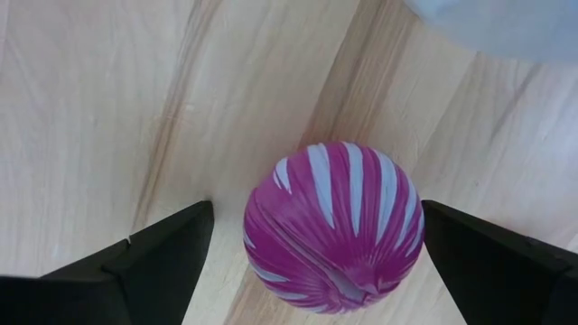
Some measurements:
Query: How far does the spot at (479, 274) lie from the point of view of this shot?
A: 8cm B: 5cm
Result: A: 8cm
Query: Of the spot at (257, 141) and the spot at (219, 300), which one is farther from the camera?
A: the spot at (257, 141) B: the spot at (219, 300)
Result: B: the spot at (219, 300)
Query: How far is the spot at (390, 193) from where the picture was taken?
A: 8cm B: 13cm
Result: A: 8cm
